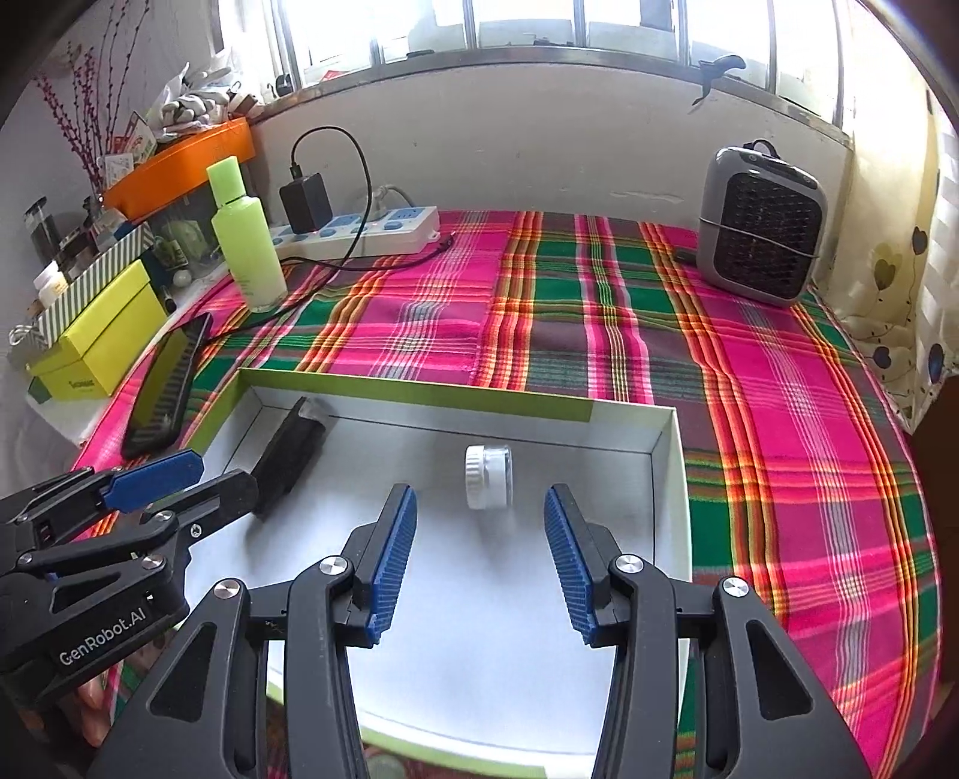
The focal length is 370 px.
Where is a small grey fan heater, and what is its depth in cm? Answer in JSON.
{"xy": [762, 234], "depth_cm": 20.9}
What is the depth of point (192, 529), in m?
0.093
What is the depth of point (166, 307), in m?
0.359
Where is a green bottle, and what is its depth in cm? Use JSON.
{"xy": [246, 234], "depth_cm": 25.2}
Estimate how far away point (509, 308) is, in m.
0.262
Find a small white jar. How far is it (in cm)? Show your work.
Position in the image: (489, 476)
Endpoints: (488, 446), (488, 509)
Size in the image = 509 - 446 = 63 px
True size ~ 2.6 cm
Depth = focal length * true size / size in the image = 370 * 2.6 / 63 = 15.3 cm
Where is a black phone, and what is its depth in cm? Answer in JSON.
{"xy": [164, 386], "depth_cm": 23.5}
